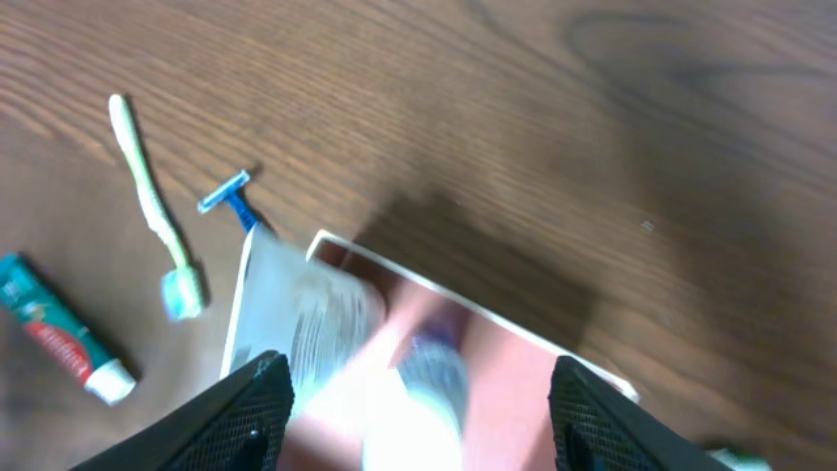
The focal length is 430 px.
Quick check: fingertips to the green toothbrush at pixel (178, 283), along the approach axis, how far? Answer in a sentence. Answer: Along where the gripper points, the separation between its tips and the green toothbrush at pixel (178, 283) is 20.0 centimeters.
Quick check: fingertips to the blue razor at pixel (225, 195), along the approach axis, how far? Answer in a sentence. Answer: Along where the gripper points, the separation between its tips and the blue razor at pixel (225, 195) is 23.7 centimeters.
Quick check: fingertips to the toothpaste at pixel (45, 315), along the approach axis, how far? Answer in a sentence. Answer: Along where the gripper points, the separation between its tips and the toothpaste at pixel (45, 315) is 18.7 centimeters.
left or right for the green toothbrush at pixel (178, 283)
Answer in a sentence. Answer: From the hand's current position, the green toothbrush at pixel (178, 283) is to the left.
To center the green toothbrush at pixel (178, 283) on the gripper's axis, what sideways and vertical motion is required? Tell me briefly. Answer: You'd move 17.9 centimeters to the left and 9.5 centimeters down.
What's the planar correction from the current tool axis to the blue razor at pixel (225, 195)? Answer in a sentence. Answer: Move the gripper 14.8 centimeters to the left and 3.8 centimeters down.
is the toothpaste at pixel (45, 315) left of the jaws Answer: Yep.
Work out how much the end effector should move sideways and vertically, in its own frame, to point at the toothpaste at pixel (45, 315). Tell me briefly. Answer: It's 27.8 centimeters to the left and 11.6 centimeters down.
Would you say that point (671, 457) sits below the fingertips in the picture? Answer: Yep.
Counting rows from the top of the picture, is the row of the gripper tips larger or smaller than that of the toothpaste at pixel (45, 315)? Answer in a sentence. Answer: The row number is larger for the gripper tips.
